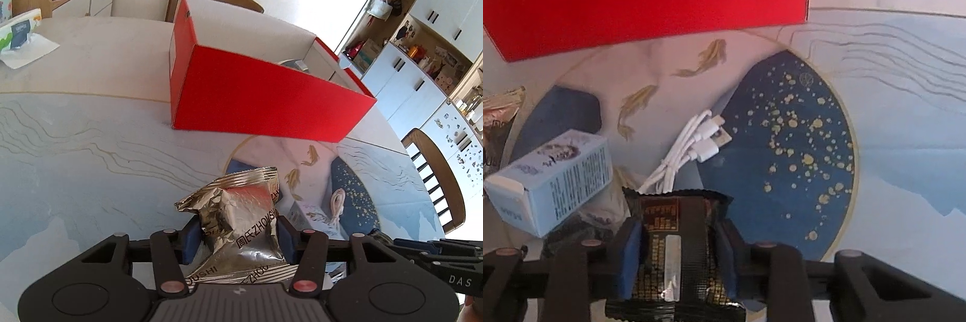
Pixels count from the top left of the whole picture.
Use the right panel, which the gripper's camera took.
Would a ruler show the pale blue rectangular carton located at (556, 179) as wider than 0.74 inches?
Yep.
